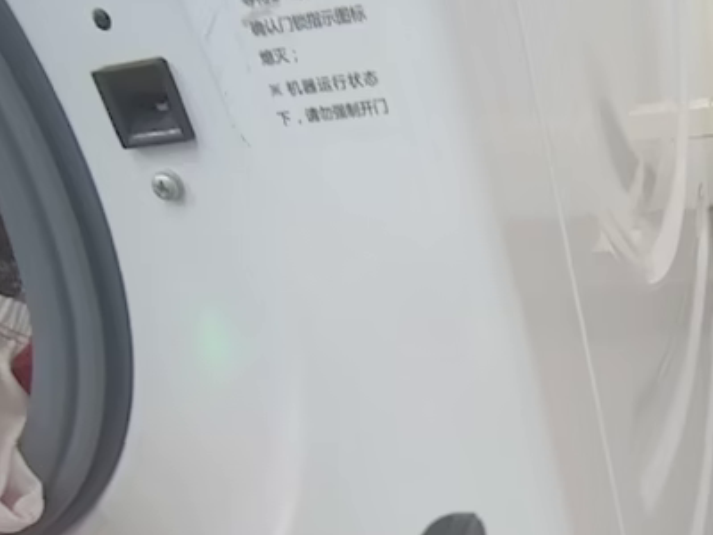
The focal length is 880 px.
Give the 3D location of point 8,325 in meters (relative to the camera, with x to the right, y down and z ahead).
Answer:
(-0.116, 0.023, 0.352)

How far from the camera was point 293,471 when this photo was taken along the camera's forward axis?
11.48 inches

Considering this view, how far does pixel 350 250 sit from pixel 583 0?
0.141m

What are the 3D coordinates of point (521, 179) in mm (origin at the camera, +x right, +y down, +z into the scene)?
(44, -25, 247)

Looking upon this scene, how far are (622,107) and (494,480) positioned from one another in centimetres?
18.8

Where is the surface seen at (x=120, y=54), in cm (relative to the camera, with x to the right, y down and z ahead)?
(-5.8, -5.3, 27.2)

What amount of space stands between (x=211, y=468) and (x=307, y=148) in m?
0.136

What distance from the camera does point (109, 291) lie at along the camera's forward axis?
12.25 inches

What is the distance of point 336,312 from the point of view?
25.6 cm

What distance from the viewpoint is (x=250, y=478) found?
0.316m

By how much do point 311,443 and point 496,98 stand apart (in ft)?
0.384

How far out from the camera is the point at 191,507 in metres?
0.338

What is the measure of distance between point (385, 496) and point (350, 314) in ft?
0.206

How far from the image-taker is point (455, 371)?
0.248 m

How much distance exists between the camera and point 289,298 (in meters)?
0.264

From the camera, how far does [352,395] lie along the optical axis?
0.266 m

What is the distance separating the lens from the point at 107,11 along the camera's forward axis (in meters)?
0.268

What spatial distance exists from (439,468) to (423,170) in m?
0.090
